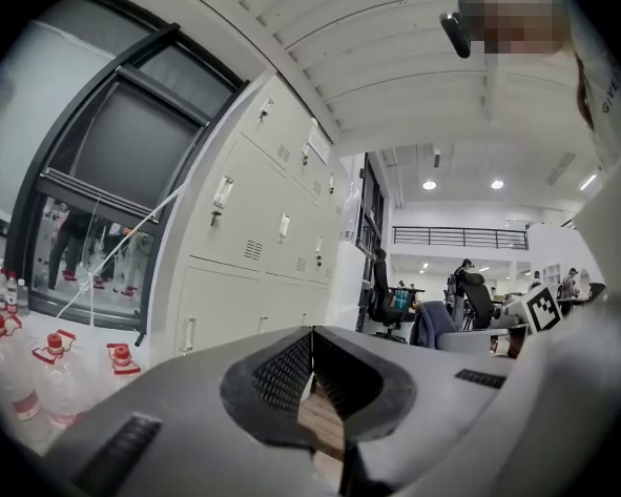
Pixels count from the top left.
The camera is separated from the spot at pixel <376, 110> by 1.42m.
The photo places the spot at pixel <326, 205> at a depth of 0.98m.
From where the picture was taken, the spot at pixel <404, 221> is about 6.10m away.
The segment joining the spot at pixel <326, 257> and the spot at pixel <326, 205> has a length of 0.34m.
